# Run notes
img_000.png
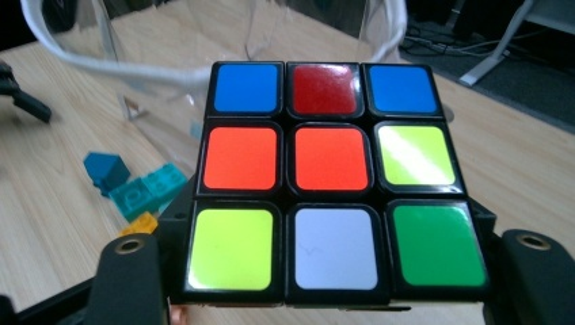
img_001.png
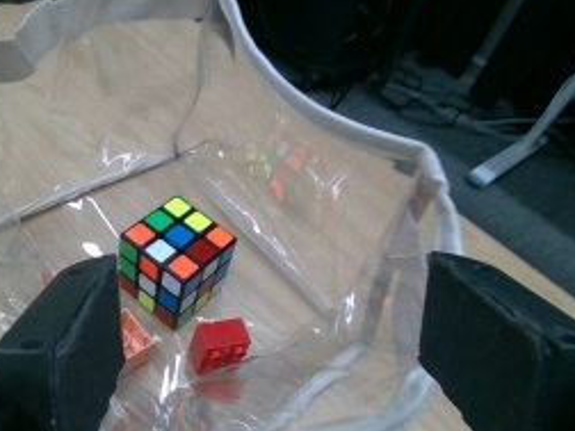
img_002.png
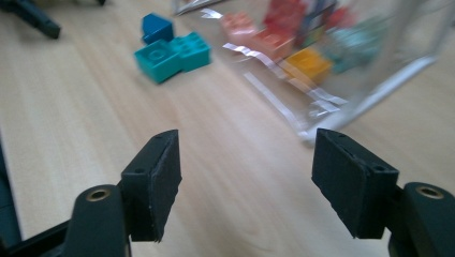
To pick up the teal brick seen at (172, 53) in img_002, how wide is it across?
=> It's about 0.037 meters across.
